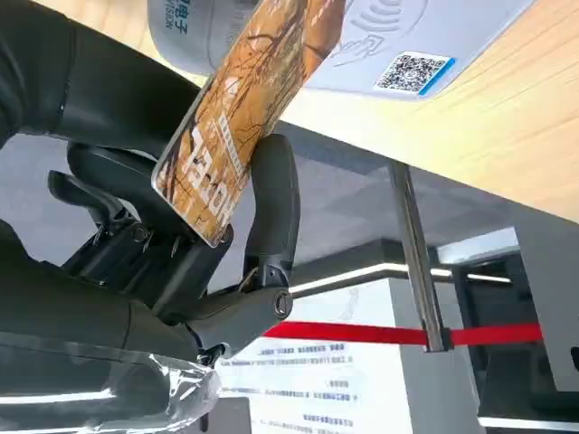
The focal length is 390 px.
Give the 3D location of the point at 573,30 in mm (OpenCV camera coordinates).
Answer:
(136, -90, 202)

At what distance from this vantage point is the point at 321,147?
1.796m

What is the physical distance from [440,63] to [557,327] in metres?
0.953

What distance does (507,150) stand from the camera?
312mm

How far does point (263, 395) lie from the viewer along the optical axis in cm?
406.4

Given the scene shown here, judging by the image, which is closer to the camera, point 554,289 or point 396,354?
point 554,289

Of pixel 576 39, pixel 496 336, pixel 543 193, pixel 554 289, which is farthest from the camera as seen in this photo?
pixel 496 336

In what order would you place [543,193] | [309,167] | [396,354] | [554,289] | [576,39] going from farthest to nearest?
1. [396,354]
2. [309,167]
3. [554,289]
4. [543,193]
5. [576,39]

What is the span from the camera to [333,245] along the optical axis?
3.373m

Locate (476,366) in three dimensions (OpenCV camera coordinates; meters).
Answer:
(1.649, 1.335, 3.616)

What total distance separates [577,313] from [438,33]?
0.965m

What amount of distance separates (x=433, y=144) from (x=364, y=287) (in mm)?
3119

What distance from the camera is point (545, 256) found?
0.950 m

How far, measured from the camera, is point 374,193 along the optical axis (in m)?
2.357

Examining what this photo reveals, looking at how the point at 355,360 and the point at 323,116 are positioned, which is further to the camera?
the point at 355,360

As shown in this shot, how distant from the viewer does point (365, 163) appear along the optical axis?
1976 millimetres

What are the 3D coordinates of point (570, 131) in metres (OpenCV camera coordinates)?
(0.197, -0.061, 0.295)

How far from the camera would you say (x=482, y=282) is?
414.1 cm

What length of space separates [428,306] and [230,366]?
3770 mm

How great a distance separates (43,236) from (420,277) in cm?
251.5

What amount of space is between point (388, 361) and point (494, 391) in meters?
2.202

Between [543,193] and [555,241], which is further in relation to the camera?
[555,241]

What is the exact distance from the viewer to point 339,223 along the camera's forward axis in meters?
2.834
